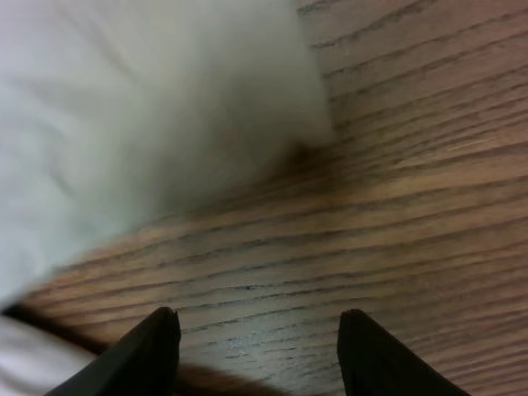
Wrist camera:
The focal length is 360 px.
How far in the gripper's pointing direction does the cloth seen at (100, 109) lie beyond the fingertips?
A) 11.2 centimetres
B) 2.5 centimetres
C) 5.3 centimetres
C) 5.3 centimetres
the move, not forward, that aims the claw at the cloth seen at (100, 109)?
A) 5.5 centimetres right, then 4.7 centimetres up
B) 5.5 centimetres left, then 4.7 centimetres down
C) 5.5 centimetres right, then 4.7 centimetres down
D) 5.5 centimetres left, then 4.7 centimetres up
D) 5.5 centimetres left, then 4.7 centimetres up
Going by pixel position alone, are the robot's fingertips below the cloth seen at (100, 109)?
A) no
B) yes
B) yes
